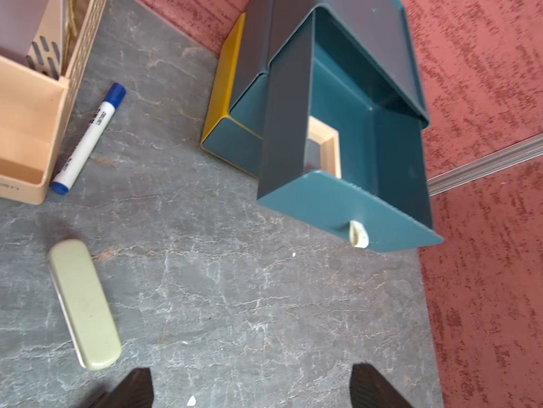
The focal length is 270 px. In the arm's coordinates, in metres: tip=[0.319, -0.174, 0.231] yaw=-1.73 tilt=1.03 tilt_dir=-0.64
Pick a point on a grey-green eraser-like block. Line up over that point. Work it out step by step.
Grey-green eraser-like block: at (74, 277)
Going straight down, the gripper lands at: (110, 358)
Error right in the image ≈ -0.046 m
Error up in the image ≈ 0.059 m
Image right, in the arm's axes = (cos(yaw), sin(yaw)) = (cos(-1.73), sin(-1.73)) = (-0.159, -0.987)
Image up, in the arm's axes = (-sin(yaw), cos(yaw)) = (0.987, -0.159)
Move = error right · image right + error up · image up = -0.046 · (-0.159, -0.987) + 0.059 · (0.987, -0.159) = (0.066, 0.036) m
Target = tip + move = (0.319, -0.174) + (0.066, 0.036) = (0.385, -0.138) m
Length of the move = √(0.066² + 0.036²) = 0.075 m
Lined up already (within 0.02 m)? 0.075 ≥ 0.02, so no
